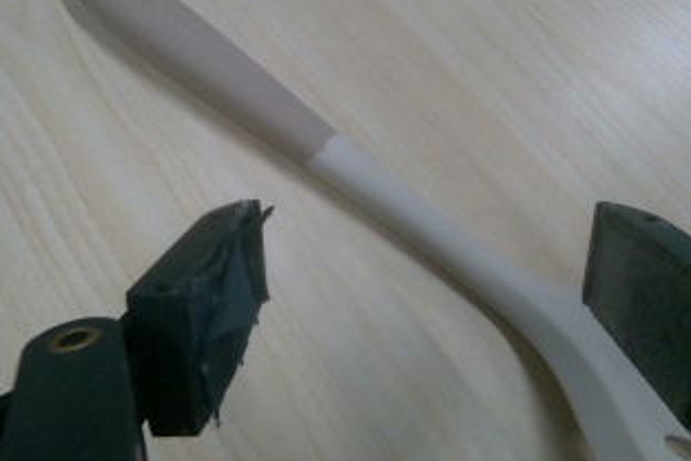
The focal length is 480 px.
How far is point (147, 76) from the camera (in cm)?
16.6
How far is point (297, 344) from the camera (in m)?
0.134
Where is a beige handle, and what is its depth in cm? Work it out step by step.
Location: (160, 27)
Edge pixels: (174, 76), (210, 28)
Size in the image = √((210 - 174)² + (76 - 28)²) = 60 px
Actual size ≈ 2.1 cm
Distance = focal length × actual size / size in the image = 480 × 2.1 / 60 = 16.8 cm
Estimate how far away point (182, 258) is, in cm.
7.3
